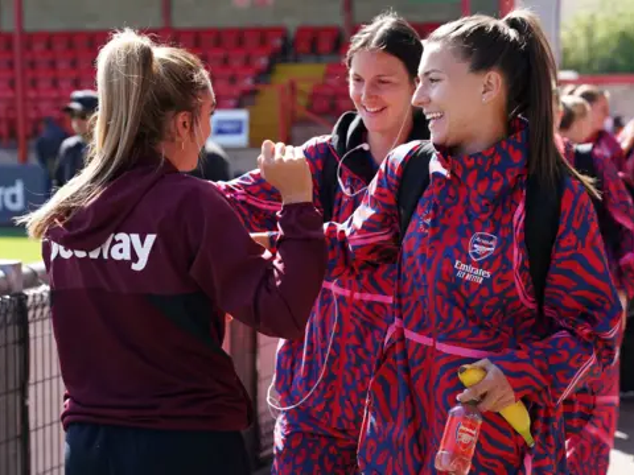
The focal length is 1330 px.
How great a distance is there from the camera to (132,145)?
2982 millimetres

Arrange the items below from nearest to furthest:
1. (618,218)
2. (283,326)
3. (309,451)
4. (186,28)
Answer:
(283,326) < (309,451) < (618,218) < (186,28)

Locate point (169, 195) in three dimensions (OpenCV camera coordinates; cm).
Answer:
(-32, -9, 289)

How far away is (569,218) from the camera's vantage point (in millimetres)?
2932

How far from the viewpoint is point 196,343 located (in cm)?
293

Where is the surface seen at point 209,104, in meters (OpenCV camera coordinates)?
(-0.25, -0.31, 3.13)

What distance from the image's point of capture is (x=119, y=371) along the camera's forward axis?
9.60 ft

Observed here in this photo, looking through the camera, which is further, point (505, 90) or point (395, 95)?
point (395, 95)

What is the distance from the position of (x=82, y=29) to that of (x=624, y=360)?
22.9 metres

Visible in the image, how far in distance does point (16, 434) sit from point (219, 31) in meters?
23.7

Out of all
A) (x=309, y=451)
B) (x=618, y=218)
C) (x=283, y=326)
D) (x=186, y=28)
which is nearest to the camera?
(x=283, y=326)

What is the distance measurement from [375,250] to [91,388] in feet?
2.49

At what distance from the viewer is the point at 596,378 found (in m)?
3.05

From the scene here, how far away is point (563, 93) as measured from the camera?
847 centimetres

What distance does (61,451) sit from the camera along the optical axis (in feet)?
16.8

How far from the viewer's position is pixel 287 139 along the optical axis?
872 inches

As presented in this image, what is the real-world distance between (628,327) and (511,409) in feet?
18.7

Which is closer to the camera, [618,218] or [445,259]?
[445,259]

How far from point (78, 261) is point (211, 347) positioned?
0.35 m

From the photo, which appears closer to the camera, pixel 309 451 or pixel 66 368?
pixel 66 368

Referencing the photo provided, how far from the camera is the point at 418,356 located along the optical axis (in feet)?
10.0

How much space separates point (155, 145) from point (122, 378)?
1.72 ft

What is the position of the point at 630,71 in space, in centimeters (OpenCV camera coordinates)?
(1610, -851, 6788)
